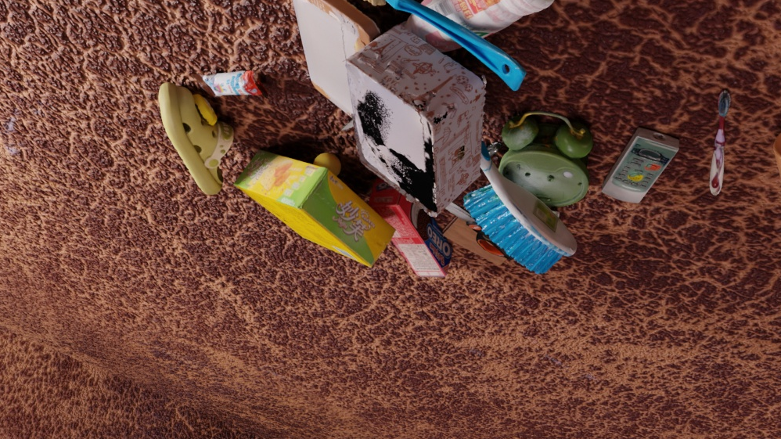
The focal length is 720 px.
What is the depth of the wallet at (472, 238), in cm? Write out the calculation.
Edges: (450, 203), (500, 264)
Physical span across the line of sight ~ 12.6 cm
Span in pixels = sqrt((500 - 450)**2 + (264 - 203)**2) = 79 px
Distance = focal length * physical span / span in pixels = 720 * 12.6 / 79 = 114.8 cm
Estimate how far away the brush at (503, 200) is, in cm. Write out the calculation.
Edges: (480, 155), (576, 250)
Physical span across the line of sight ~ 16.8 cm
Span in pixels = sqrt((576 - 480)**2 + (250 - 155)**2) = 135 px
Distance = focal length * physical span / span in pixels = 720 * 16.8 / 135 = 89.6 cm
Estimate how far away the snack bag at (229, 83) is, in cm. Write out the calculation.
Edges: (202, 83), (259, 83)
Physical span across the line of sight ~ 7.5 cm
Span in pixels = 259 - 202 = 57 px
Distance = focal length * physical span / span in pixels = 720 * 7.5 / 57 = 94.7 cm
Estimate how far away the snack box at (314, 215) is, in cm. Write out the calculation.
Edges: (253, 156), (381, 253)
Physical span across the line of sight ~ 23.5 cm
Span in pixels = sqrt((381 - 253)**2 + (253 - 156)**2) = 161 px
Distance = focal length * physical span / span in pixels = 720 * 23.5 / 161 = 105.1 cm
